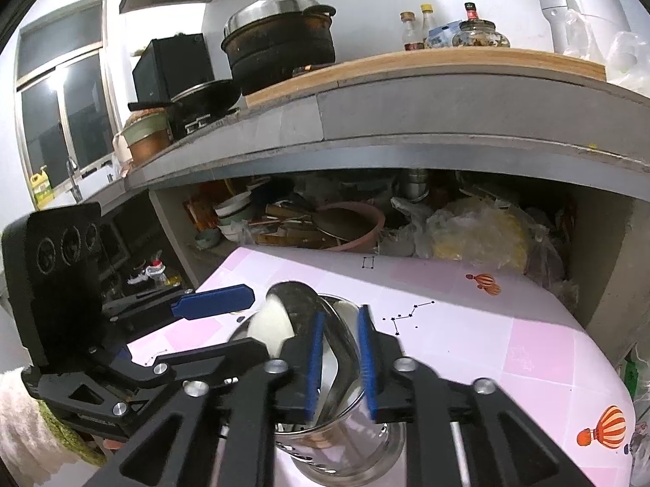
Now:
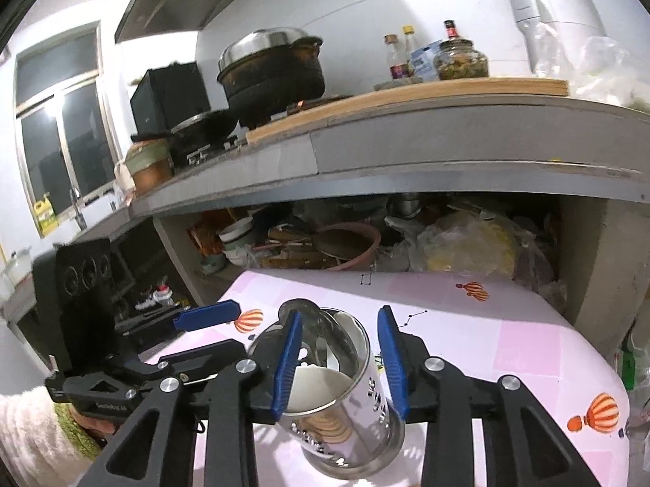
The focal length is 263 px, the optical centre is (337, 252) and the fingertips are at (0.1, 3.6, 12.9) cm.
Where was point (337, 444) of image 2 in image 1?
[327, 449]
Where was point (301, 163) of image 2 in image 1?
[305, 128]
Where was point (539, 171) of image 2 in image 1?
[571, 156]
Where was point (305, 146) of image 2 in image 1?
[310, 108]
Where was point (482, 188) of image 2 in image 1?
[507, 170]
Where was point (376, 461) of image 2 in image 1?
[372, 468]
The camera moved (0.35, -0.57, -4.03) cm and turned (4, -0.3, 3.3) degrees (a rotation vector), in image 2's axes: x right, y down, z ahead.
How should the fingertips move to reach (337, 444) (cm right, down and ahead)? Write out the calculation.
Match in image 1: (327, 449)
Lens distortion: too large to triangulate
Depth by eye ≈ 16.3 cm
Right of the camera ≈ 0.0 cm
Down from the camera ≈ 14.9 cm
Offset = (right, down, depth) - fingertips = (0.0, 14.9, 16.3) - (0.1, 3.6, 12.9) = (-0.1, 11.3, 3.4) cm
Between the fingers? no
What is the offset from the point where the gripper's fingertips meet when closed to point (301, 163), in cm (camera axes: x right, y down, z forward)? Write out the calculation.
Match in image 1: (305, 128)
Lens distortion: too large to triangulate
Depth by eye ≈ 34.0 cm
Right of the camera ≈ -4.8 cm
Down from the camera ≈ -12.1 cm
Offset = (right, down, depth) - fingertips = (-4.8, -12.1, 34.0) - (0.1, 3.6, 12.9) = (-4.9, -15.7, 21.1) cm
Between the fingers? no
